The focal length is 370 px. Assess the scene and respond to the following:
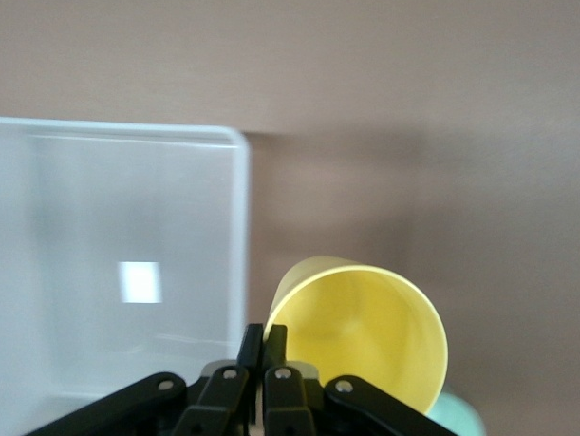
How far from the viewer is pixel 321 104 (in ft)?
1.127

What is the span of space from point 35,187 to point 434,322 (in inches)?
15.18

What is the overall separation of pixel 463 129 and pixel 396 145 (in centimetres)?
6.4

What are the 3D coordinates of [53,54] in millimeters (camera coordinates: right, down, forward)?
(-219, -151, 338)

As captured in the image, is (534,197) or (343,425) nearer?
(343,425)

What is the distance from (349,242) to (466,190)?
4.89 inches

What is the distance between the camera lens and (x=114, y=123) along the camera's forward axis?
0.350 m

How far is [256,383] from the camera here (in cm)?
12.8

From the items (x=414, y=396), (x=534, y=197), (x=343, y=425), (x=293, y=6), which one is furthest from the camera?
(x=534, y=197)

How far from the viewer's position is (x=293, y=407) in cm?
9.6

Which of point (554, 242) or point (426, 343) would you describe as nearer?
point (426, 343)

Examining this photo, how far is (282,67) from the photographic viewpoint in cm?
33.7

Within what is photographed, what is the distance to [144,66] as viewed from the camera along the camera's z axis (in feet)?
1.111

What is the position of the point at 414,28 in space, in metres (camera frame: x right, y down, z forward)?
(0.111, -0.169, 0.328)

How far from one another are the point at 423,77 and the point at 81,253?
1.249ft

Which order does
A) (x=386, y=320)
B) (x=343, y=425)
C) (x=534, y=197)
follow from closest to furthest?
(x=343, y=425) → (x=386, y=320) → (x=534, y=197)

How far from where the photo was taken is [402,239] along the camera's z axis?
1.216 ft

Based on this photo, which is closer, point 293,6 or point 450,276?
point 293,6

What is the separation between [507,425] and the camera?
0.415m

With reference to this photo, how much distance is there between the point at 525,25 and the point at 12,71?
47.0 centimetres

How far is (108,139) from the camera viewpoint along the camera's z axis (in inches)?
13.91

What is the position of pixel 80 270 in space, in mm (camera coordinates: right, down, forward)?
(-221, 55, 384)

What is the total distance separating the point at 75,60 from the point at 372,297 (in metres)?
0.336
